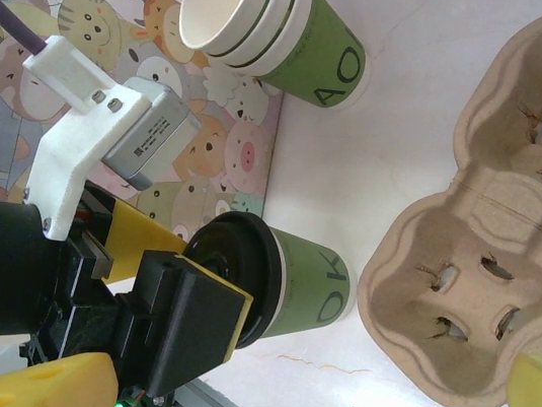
Question: From the camera's view, is the claim 'the takeout coffee is not left of the cup carrier' mistaken?
Answer: yes

Question: Which direction, right or left, would the cup carrier travel in this view if relocated to the gripper's other side?
Answer: left

Question: Cropping slivers off the image's lower edge, which object is lost sooner, the stacked cups or the cup carrier?
Answer: the cup carrier

